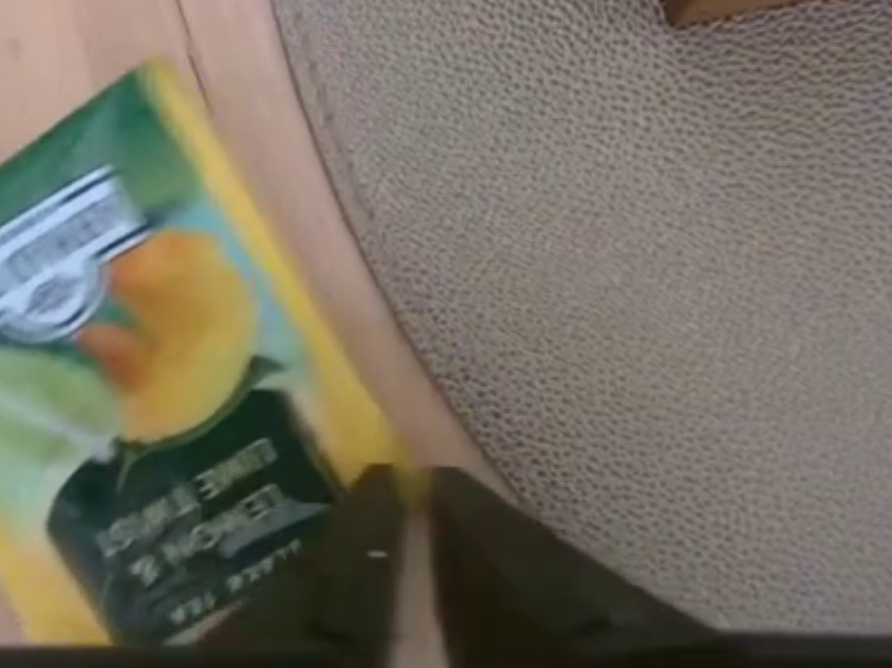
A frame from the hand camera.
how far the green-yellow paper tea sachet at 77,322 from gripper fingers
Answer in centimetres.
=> 5.8 cm
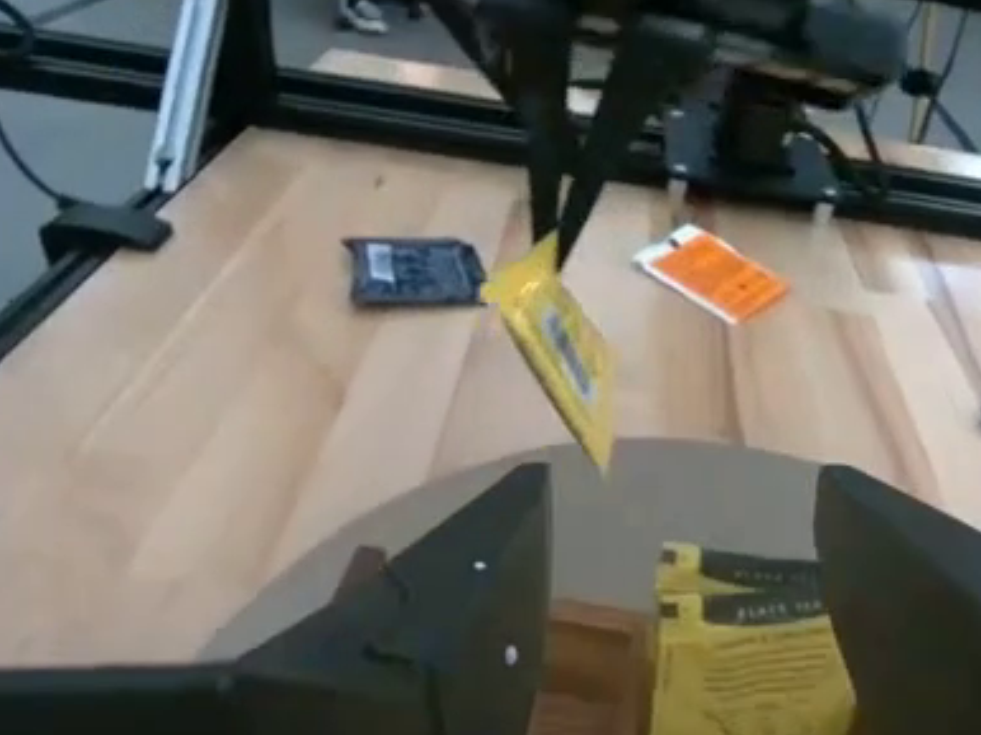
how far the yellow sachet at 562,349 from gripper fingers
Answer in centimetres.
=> 11.5 cm
